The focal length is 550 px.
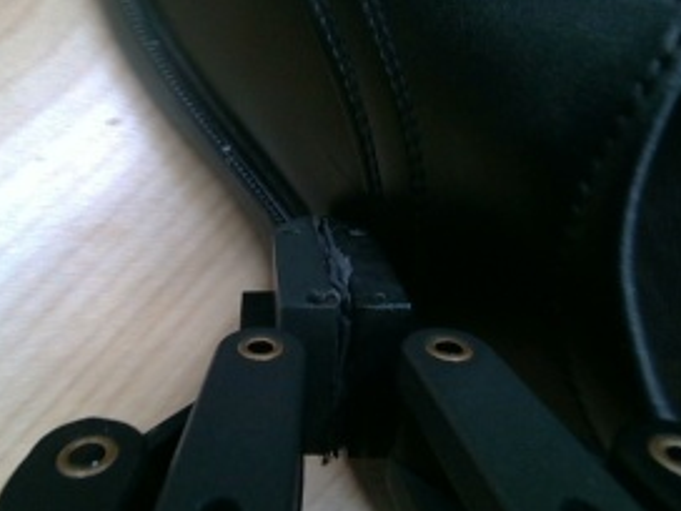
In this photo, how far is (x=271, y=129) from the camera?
106 millimetres

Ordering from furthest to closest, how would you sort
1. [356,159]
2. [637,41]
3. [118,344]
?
[118,344] → [356,159] → [637,41]

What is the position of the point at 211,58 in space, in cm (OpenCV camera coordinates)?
(-2.9, -4.4, 11.8)

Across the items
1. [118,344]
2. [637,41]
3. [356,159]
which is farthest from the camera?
[118,344]

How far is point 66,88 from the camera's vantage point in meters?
0.124

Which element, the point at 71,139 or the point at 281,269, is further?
the point at 71,139

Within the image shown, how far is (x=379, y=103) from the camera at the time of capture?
88 millimetres

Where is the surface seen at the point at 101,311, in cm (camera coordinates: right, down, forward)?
(-5.5, 1.3, 11.8)

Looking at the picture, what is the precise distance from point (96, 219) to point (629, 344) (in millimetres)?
107

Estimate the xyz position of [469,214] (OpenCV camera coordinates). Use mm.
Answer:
(19, -6, 87)

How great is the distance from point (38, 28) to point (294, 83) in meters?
0.075

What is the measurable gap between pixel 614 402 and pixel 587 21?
5.3 cm

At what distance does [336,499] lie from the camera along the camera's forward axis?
0.135m

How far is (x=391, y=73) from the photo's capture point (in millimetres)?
85

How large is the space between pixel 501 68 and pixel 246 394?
5.5cm

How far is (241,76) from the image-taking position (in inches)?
4.03

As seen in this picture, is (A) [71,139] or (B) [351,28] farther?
(A) [71,139]

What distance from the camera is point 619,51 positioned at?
0.243 ft

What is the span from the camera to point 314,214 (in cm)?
11.3

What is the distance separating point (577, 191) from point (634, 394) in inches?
1.21

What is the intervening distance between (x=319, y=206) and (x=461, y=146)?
0.117 ft

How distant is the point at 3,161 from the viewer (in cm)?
11.4

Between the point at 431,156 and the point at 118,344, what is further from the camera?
the point at 118,344
